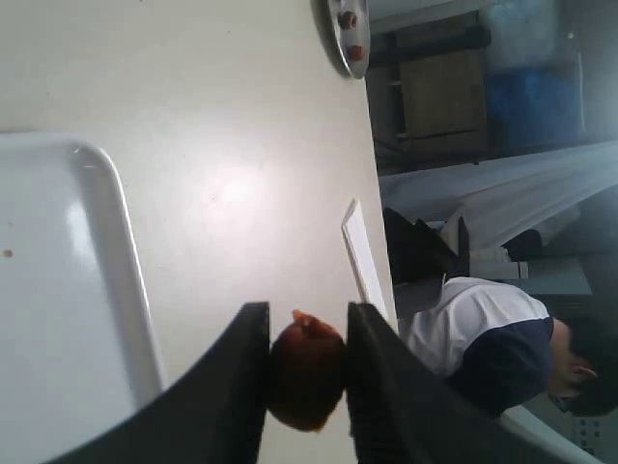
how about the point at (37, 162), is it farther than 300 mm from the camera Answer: No
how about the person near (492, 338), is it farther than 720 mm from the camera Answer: Yes
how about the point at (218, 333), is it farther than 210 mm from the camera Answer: Yes
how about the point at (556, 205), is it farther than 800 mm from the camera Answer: Yes
